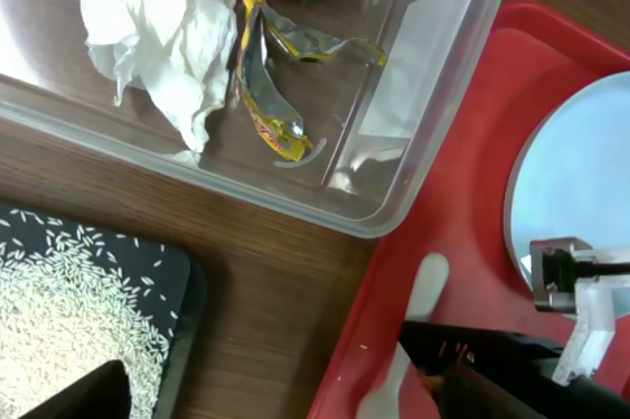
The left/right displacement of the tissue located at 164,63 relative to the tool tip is 66 millimetres left.
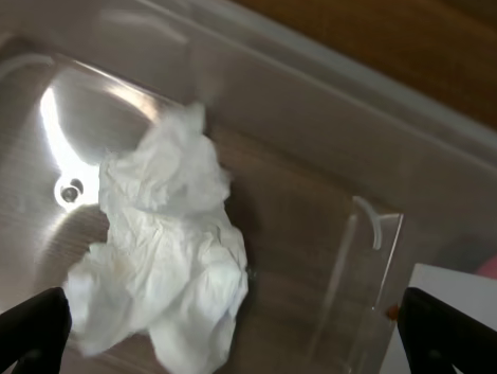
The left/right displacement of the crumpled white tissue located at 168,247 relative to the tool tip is 34 millimetres left.
